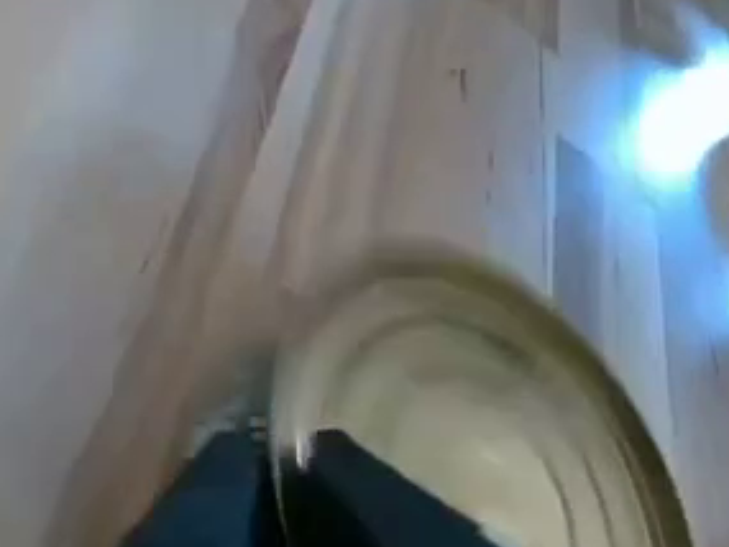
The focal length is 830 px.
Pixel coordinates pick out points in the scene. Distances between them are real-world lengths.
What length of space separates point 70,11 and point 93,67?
0.035 feet

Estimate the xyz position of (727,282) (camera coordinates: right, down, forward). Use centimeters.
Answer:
(9.1, 0.3, 23.4)

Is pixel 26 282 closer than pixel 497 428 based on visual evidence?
Yes

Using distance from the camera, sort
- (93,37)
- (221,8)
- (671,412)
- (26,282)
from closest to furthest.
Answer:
(26,282) < (93,37) < (221,8) < (671,412)

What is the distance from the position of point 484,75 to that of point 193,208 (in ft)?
0.311

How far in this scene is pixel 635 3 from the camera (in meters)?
0.268

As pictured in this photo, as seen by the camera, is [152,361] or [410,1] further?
[410,1]

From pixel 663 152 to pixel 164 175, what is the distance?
156 millimetres

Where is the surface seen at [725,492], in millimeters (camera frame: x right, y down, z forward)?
(76, 47, 191)

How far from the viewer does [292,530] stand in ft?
0.325

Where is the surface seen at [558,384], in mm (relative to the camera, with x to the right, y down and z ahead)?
(31, 18, 142)

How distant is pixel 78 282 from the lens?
0.367 ft

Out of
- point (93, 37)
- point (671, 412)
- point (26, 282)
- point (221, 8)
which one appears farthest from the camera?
point (671, 412)

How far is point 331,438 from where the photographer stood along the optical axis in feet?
0.335

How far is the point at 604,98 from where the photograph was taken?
9.13 inches

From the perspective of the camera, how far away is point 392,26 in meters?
0.185

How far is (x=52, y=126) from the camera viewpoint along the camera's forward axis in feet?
0.391

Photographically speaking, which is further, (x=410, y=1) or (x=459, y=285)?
(x=410, y=1)

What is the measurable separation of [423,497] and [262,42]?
100mm

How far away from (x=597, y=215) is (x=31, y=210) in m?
0.137

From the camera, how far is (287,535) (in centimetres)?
10.0

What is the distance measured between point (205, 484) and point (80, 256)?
45 mm

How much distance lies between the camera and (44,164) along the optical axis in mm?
116
